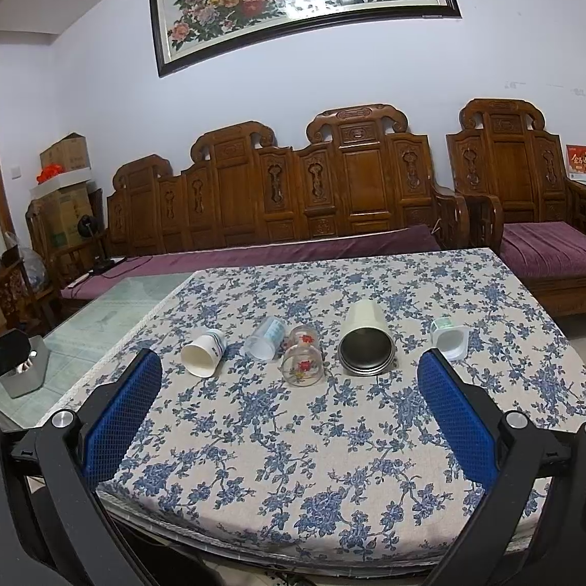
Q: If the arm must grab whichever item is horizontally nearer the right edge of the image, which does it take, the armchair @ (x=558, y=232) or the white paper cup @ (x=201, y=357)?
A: the armchair
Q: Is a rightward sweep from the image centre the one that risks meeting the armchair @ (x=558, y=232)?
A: yes
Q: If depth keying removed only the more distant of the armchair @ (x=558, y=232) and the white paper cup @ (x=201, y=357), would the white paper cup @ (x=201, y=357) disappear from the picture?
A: no
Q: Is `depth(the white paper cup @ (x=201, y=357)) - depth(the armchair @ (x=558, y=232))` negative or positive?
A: negative
